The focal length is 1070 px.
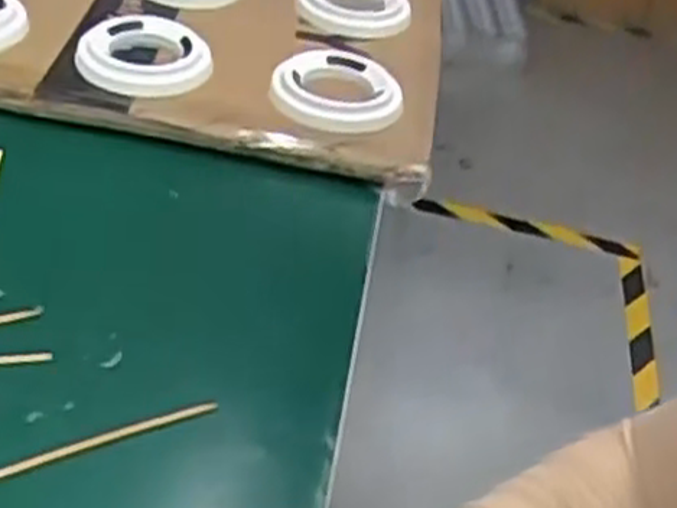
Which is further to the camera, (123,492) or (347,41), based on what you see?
(347,41)

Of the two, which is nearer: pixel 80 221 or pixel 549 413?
pixel 80 221

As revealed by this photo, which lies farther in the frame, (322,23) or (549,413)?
(549,413)

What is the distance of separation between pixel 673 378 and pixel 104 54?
1.41 meters

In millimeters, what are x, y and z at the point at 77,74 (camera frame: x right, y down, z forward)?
(-141, -97, 573)

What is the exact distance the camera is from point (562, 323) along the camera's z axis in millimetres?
1952

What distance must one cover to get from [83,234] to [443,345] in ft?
4.16

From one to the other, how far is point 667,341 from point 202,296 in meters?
1.31

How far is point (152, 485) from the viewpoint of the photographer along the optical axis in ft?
1.29

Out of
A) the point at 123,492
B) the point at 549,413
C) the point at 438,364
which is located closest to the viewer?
the point at 123,492

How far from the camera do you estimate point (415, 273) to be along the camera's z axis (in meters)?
1.71

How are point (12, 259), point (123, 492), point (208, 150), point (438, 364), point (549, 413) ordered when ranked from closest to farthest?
point (123, 492), point (208, 150), point (12, 259), point (438, 364), point (549, 413)

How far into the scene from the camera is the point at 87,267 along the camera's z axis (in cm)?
61.6

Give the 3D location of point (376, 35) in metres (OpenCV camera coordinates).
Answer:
(0.023, -0.136, 0.662)

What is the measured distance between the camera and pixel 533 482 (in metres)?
0.38

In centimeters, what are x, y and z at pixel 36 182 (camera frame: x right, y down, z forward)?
(-16.4, -3.9, 57.5)

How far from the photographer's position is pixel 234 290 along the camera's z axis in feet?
2.16

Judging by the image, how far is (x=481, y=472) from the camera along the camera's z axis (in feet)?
6.57

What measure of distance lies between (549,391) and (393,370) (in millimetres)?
388

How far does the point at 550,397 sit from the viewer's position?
6.584ft

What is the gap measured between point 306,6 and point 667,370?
50.50 inches

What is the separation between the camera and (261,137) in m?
0.56
